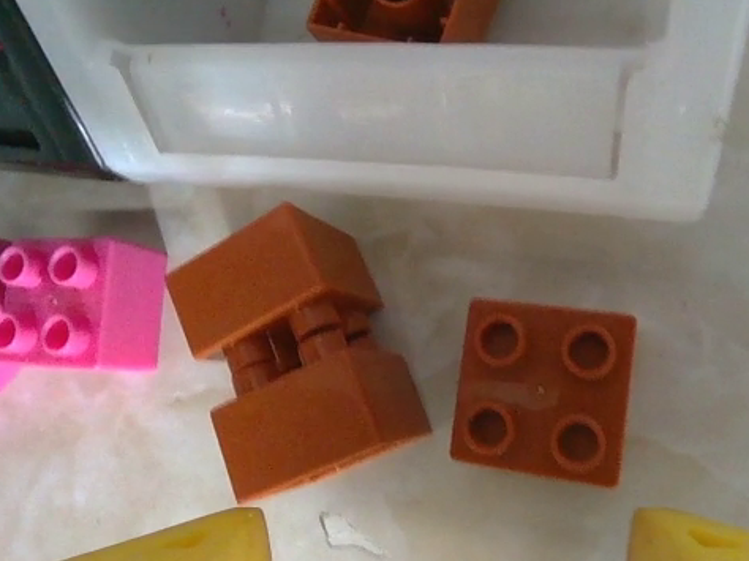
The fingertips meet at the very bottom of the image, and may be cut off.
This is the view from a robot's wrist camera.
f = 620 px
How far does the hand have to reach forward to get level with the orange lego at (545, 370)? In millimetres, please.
The orange lego at (545, 370) lies ahead of the gripper tips, along the gripper axis, by 29 millimetres.
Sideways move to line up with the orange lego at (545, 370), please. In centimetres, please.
The horizontal offset in the image from the tool tip to the orange lego at (545, 370) is 2 centimetres right.
